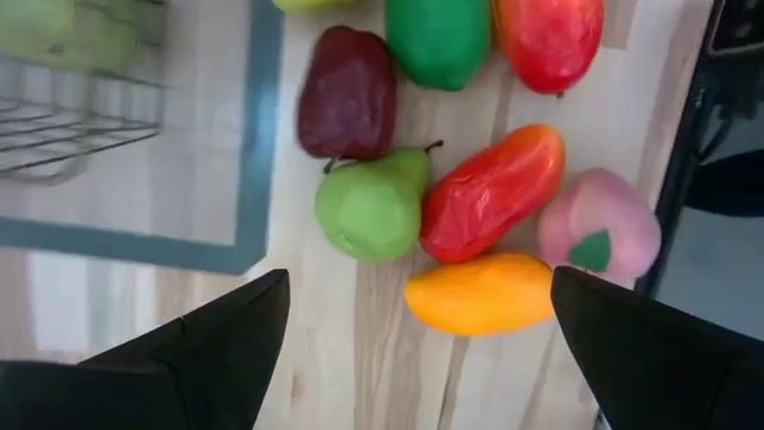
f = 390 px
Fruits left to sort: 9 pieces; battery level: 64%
On which side, left or right, of the fingers is the red-orange mango located at (492, 190)?
Answer: From what I can see, right.
In order to align with the pink peach located at (601, 225), should the arm translate left or right?
Answer: Right, that's it.
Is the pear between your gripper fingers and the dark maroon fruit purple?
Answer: No, the pear is green.
Across and up/down, how far is the maroon fruit located at (347, 92) from where the TCP is pointing in inches? A rough figure will do.
Answer: Adjust 1 inch to the left and 2 inches up.
how far do I still have to push forward to be even with the maroon fruit located at (347, 92)
Use inches. A rough figure will do.
Answer: Around 6 inches forward.
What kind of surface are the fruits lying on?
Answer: A light wood-grain surface
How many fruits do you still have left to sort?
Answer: I have 9 pieces of fruit left to sort.
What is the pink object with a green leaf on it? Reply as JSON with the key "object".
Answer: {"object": "peach"}
